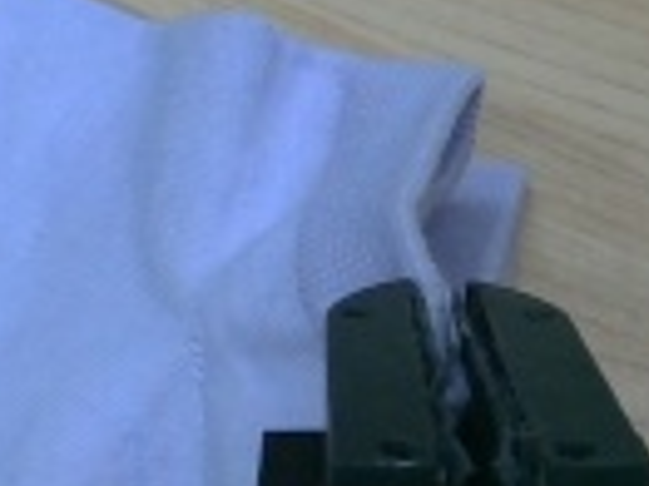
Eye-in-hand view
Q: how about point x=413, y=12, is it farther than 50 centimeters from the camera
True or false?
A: False.
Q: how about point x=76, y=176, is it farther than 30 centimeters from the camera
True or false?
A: False.
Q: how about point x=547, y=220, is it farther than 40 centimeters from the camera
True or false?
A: False.
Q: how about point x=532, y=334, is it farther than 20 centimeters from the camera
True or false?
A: False.
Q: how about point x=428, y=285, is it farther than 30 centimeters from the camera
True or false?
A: False.
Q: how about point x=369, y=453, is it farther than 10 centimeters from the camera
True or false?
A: False.
